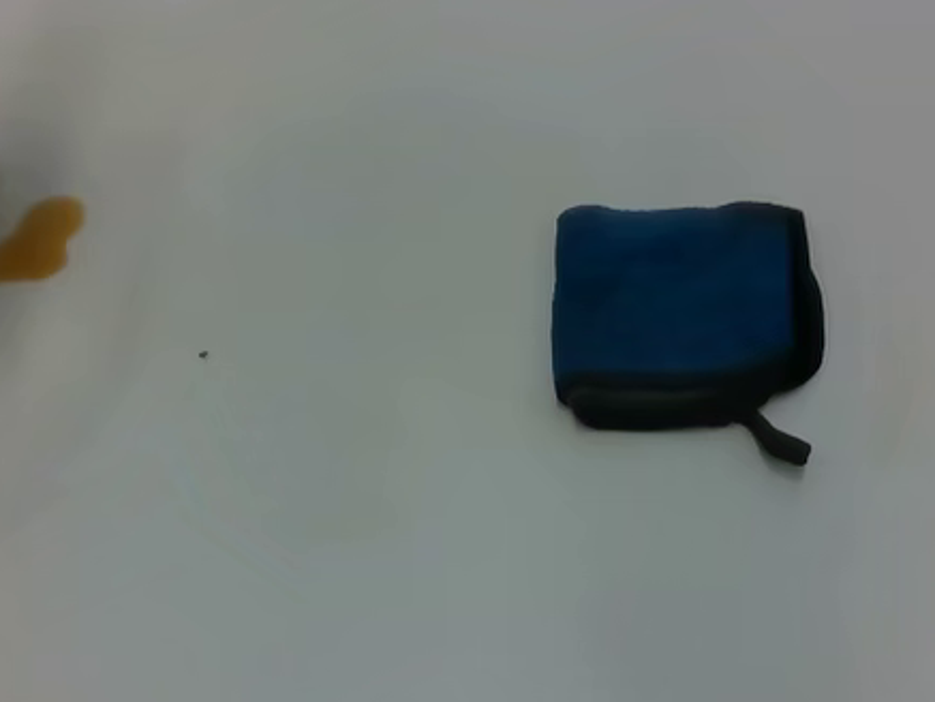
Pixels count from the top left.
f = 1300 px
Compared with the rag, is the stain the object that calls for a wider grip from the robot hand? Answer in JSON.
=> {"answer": "no"}
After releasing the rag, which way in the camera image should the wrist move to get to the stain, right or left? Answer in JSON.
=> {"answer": "left"}
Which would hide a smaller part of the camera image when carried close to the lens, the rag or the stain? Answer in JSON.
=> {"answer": "the stain"}
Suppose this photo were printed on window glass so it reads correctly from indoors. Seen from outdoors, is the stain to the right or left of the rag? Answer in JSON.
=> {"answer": "right"}
